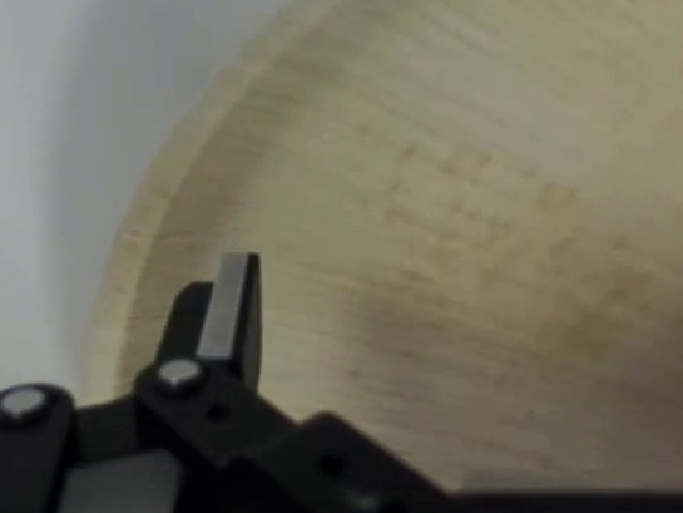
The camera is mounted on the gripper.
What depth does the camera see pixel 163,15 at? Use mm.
Estimated at 208 millimetres.
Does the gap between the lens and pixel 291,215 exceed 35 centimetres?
No.
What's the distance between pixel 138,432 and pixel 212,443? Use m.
They're about 0.017 metres apart.
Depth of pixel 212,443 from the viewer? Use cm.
Estimated at 10.1 centimetres.
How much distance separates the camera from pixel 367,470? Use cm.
I'd say 9.1 centimetres.
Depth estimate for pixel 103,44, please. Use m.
Around 0.207 metres.
